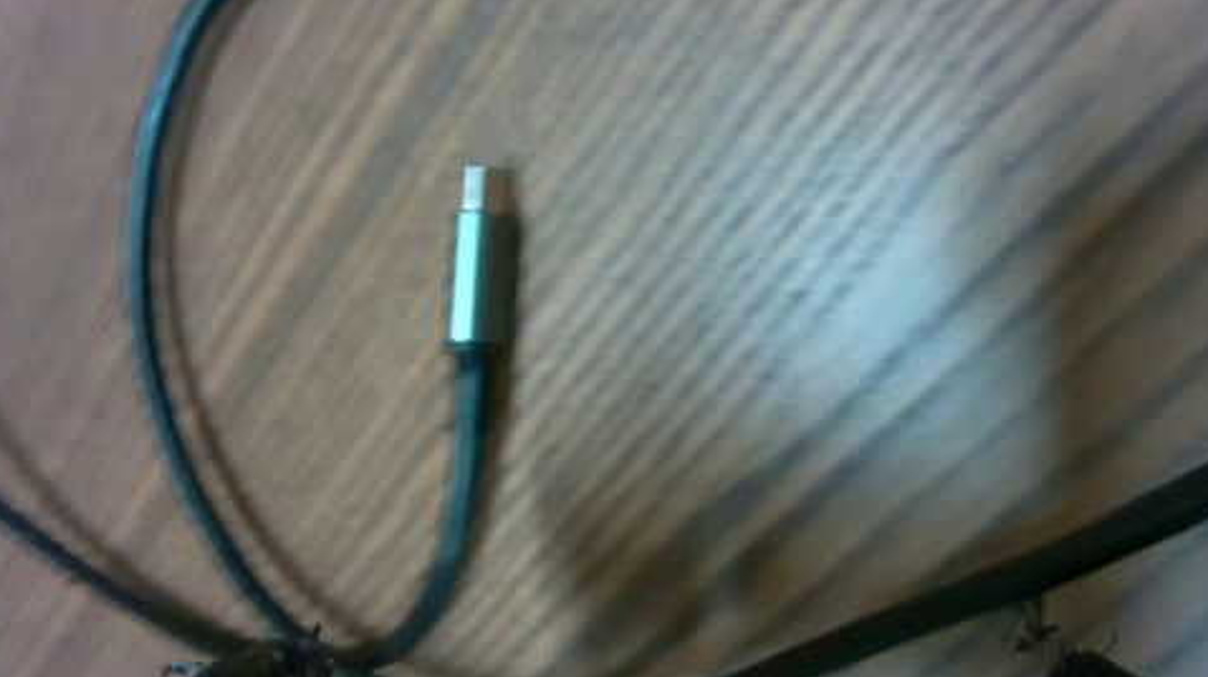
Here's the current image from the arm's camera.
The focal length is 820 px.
**what length is the silver-tipped plug at pixel (486, 221)**
I make the silver-tipped plug at pixel (486, 221) about 3.0 centimetres.

**Work out how far the silver-tipped plug at pixel (486, 221) is from the camera's viewpoint.**
Estimated at 13.1 centimetres.

